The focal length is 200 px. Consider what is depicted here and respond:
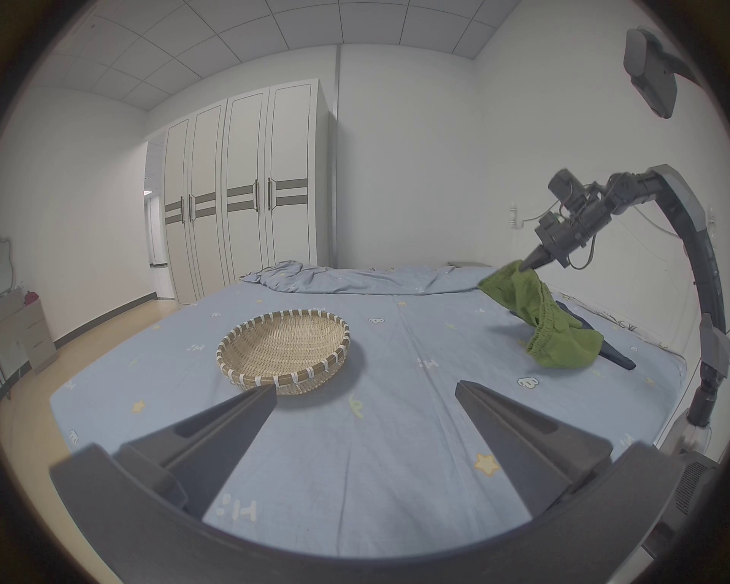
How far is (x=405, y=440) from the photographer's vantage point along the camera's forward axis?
24.1 cm

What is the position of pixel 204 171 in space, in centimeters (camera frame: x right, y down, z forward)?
(-130.8, -97.7, 116.4)

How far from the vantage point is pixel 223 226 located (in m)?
1.309

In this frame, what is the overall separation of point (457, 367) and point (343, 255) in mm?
1660

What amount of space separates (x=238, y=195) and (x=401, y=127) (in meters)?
1.592

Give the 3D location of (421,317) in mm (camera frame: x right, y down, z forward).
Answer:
(192, 87, 654)

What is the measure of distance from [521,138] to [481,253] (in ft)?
3.800

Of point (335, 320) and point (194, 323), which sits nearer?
point (335, 320)

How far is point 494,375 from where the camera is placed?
0.357 m

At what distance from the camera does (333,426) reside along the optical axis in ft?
0.864

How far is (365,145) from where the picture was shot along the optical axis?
5.248 feet

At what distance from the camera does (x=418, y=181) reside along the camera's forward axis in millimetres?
1702

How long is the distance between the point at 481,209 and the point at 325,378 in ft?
7.137

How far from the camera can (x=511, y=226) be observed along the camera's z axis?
1308 millimetres

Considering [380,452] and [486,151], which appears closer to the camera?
[380,452]

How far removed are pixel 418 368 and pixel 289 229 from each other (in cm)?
130.7

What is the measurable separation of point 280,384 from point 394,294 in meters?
0.699

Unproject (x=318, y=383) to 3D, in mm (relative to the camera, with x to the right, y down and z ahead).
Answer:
(-78, 152, 306)

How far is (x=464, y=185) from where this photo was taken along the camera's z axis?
170.2cm

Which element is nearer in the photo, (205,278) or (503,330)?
(503,330)

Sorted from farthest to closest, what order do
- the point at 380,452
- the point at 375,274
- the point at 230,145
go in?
the point at 230,145, the point at 375,274, the point at 380,452

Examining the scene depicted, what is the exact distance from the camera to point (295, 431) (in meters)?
0.248

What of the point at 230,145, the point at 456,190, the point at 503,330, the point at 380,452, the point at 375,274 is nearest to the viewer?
the point at 380,452
